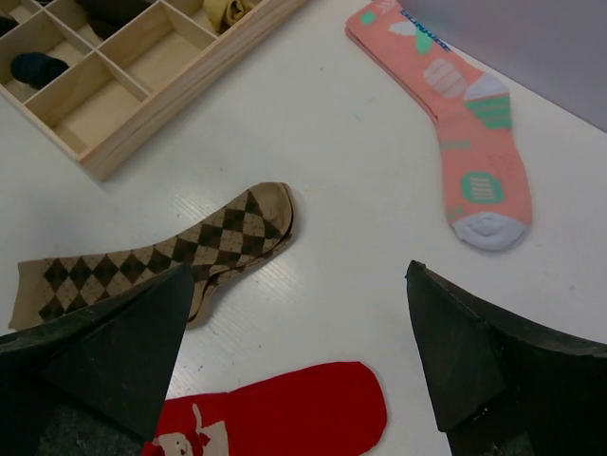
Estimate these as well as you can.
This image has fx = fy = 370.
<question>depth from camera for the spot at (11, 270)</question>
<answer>16.4 in</answer>
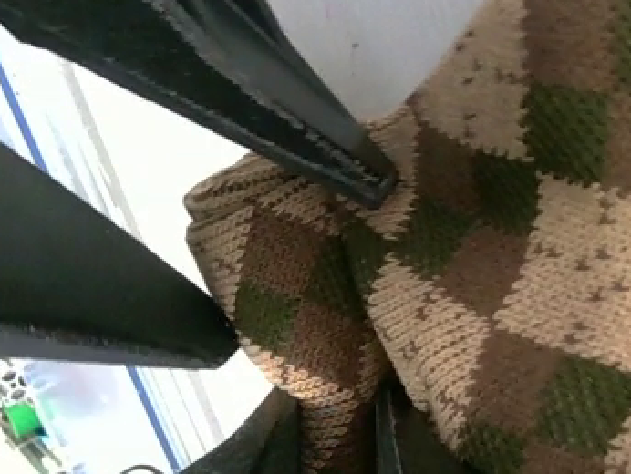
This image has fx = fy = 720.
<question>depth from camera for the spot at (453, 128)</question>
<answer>4.2 in</answer>
